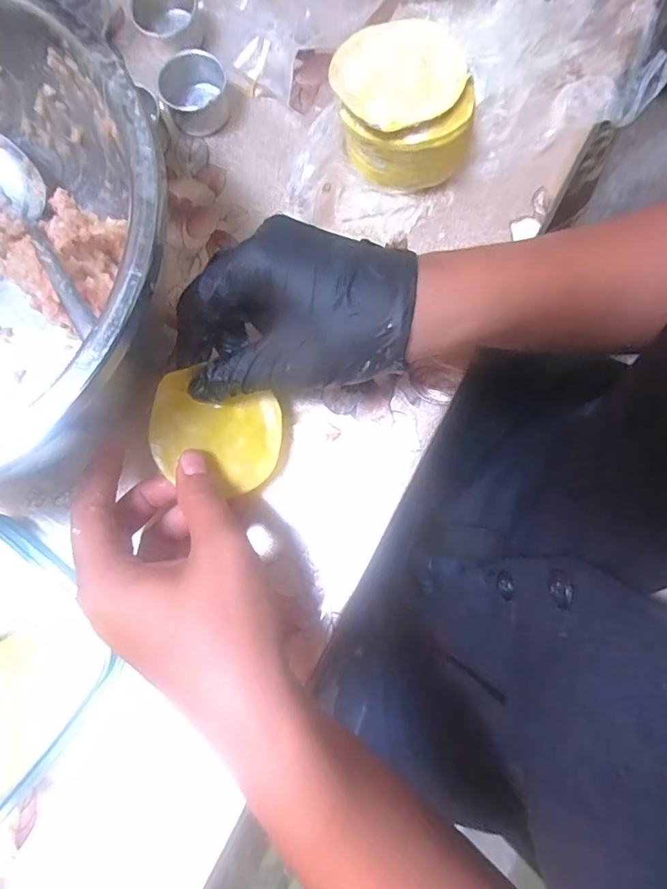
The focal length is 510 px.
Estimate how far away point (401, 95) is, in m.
0.276
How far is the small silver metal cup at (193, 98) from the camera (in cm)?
33.0
